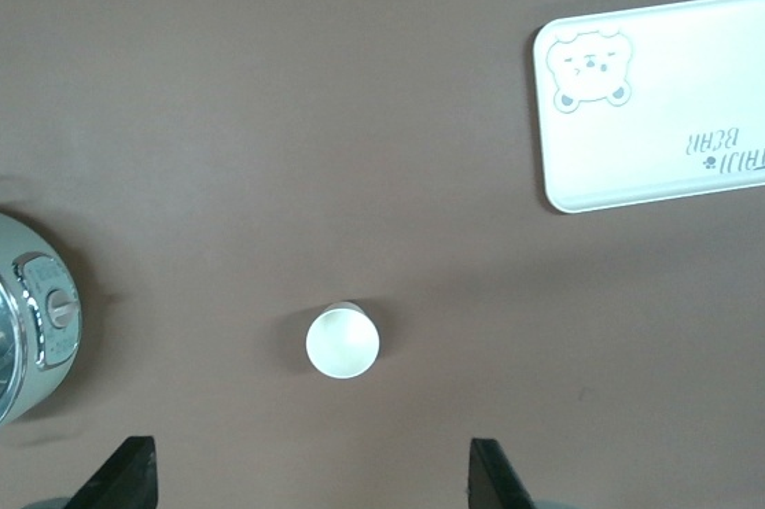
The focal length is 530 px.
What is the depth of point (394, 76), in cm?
61.0
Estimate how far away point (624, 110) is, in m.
0.629
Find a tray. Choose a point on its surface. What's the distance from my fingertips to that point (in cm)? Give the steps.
Where the fingertips would meet: at (312, 467), depth: about 16.4 cm
Tray: at (661, 96), depth: about 62.9 cm
Ahead = object depth - fingertip depth = 62.9 - 16.4 = 46.5 cm
Right of the fingertips: about 38.6 cm
Down from the fingertips: about -26.5 cm
Straight-line distance = sqrt(ahead^2 + right^2 + down^2) = sqrt(46.5^2 + 38.6^2 + (-26.5)^2) = 66.0 cm
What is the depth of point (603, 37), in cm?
61.6
